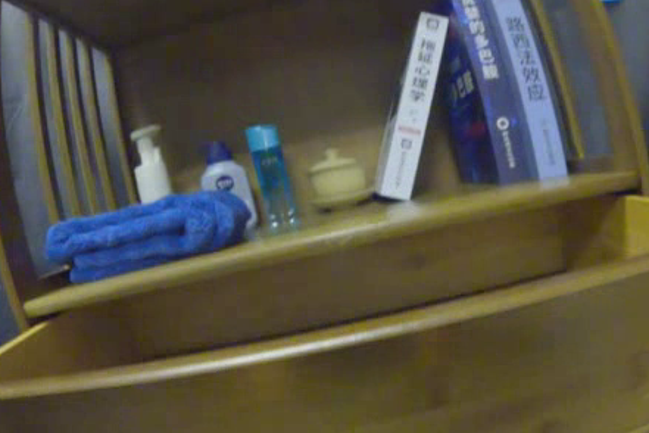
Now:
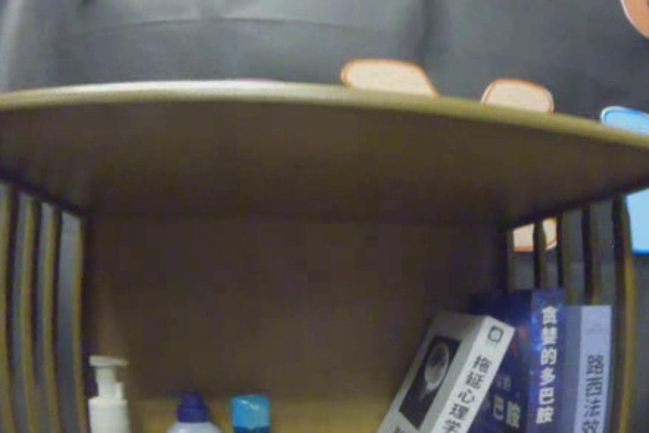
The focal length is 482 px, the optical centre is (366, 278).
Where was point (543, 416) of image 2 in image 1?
[489, 72]
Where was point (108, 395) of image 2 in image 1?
[149, 160]
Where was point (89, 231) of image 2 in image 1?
[114, 62]
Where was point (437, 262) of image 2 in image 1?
[396, 20]
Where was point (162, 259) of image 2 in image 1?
[176, 64]
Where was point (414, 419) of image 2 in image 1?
[395, 114]
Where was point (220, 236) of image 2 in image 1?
[216, 36]
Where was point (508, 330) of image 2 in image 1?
[442, 20]
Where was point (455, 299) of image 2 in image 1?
hidden
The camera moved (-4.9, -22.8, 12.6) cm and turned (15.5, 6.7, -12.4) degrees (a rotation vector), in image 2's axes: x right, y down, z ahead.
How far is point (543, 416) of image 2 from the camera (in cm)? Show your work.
Match in image 1: (489, 72)
Lens distortion: too large to triangulate
Depth ≈ 39.5 cm
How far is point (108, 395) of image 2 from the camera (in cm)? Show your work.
Match in image 1: (149, 160)
Lens distortion: too large to triangulate
Depth ≈ 43.8 cm
